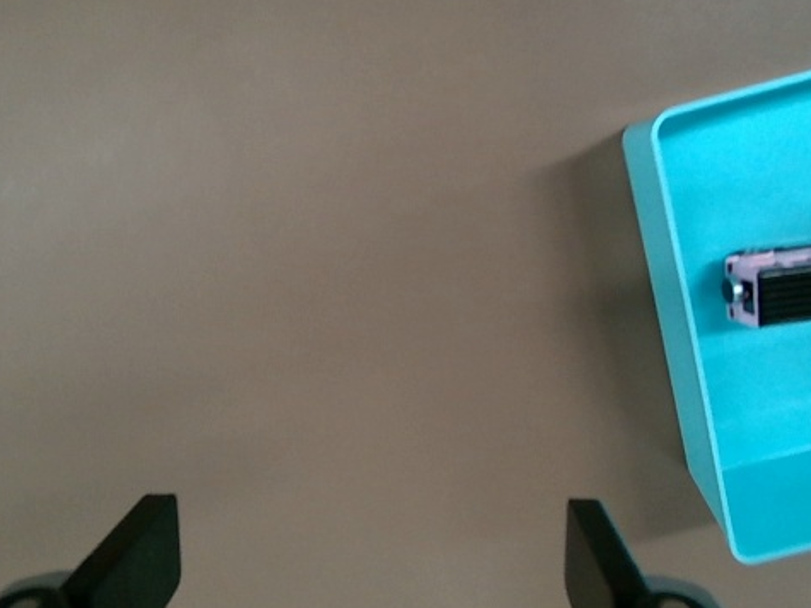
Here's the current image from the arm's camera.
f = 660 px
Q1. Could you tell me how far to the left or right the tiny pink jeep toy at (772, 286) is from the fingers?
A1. Estimate: 26.9 cm to the right.

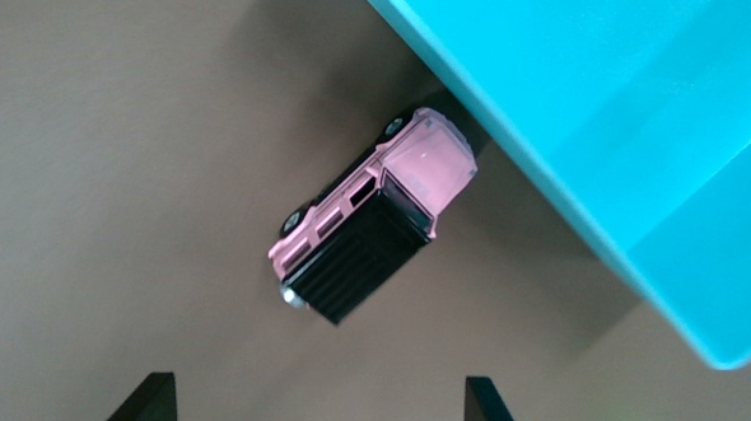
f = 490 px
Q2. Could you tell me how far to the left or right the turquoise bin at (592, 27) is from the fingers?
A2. Estimate: 15.3 cm to the right.

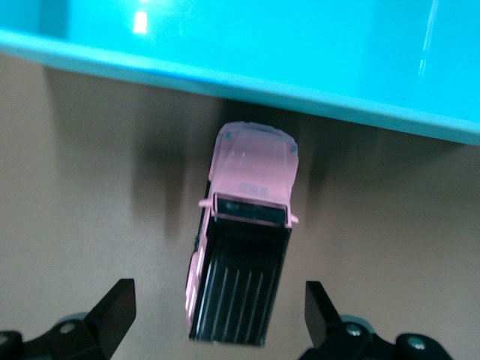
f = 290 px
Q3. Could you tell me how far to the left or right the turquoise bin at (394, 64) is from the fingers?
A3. Estimate: 11.9 cm to the right.

